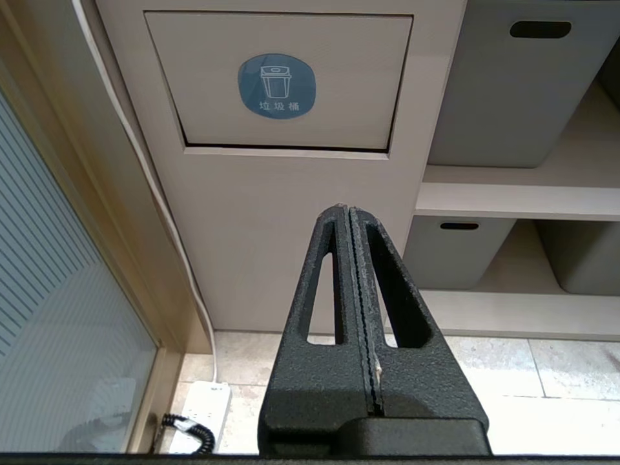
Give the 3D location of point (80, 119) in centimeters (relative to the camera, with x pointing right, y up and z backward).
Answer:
(-29.2, 14.4, -53.6)

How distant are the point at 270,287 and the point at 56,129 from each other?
1.620ft

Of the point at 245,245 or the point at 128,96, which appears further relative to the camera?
the point at 245,245

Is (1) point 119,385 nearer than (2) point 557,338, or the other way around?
(1) point 119,385

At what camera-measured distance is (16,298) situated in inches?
19.51

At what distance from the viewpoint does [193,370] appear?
3.195 feet

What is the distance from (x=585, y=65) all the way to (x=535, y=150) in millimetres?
162

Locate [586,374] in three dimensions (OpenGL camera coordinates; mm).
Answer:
(637, -329, -962)

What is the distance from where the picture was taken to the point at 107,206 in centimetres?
63.4

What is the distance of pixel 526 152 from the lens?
28.95 inches

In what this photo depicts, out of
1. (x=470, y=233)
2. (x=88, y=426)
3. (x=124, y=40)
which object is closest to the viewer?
(x=124, y=40)

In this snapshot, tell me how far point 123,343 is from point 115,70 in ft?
1.595

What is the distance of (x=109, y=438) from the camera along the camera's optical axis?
2.373 feet

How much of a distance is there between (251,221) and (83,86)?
1.079ft

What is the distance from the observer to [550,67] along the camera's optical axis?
60.4 centimetres

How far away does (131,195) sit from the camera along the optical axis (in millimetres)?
650

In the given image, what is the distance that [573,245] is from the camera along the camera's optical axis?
1.015 m

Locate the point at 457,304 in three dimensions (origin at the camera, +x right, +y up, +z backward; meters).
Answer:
(0.366, -0.180, -1.047)

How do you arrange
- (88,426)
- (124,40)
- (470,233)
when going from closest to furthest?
1. (124,40)
2. (88,426)
3. (470,233)

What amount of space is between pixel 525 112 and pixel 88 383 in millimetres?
812

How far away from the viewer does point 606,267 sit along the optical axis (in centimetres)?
96.7

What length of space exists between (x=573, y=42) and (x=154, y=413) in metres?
0.975
